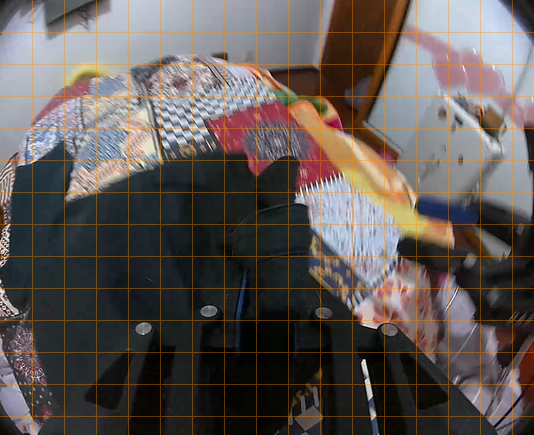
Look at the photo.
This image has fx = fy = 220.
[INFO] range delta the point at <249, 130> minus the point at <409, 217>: 7.3 cm
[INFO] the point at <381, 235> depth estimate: 25.6 cm
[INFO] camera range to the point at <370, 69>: 140.3 cm
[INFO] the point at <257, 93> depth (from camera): 39.8 cm
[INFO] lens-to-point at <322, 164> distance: 33.7 cm
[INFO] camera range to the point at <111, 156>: 25.4 cm
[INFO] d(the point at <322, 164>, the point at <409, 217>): 16.4 cm
